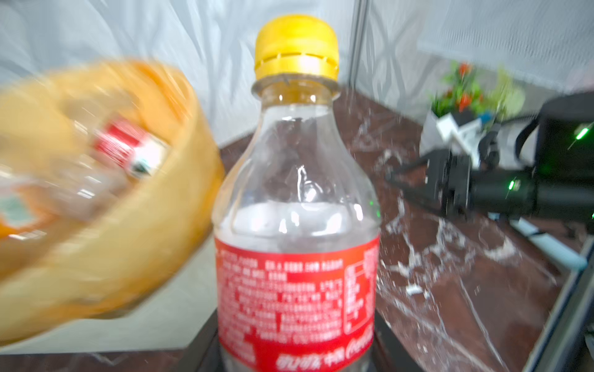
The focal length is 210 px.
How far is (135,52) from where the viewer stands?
1.347 ft

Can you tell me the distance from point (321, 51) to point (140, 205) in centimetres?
13.0

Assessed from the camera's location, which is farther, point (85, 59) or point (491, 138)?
point (85, 59)

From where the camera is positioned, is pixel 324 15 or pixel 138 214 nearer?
pixel 138 214

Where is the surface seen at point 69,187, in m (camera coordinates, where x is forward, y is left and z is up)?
(0.199, 0.217, -0.002)

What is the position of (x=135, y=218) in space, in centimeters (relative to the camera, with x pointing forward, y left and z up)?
(12.6, 9.7, -1.9)

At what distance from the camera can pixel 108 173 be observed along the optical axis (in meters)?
0.21

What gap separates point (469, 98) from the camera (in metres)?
0.41

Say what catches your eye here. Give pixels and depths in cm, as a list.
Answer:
- bin (128, 257): 12.7 cm

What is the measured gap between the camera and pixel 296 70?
6.8 centimetres

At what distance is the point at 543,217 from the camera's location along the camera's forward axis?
0.23 metres

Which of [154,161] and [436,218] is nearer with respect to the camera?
[154,161]

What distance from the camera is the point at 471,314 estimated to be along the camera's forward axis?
13.00 inches

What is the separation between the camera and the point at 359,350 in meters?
0.06

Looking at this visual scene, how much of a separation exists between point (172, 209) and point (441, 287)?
42.3 centimetres

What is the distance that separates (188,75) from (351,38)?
54.7cm

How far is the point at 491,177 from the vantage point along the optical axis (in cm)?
25.5

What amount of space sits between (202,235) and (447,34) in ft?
2.20
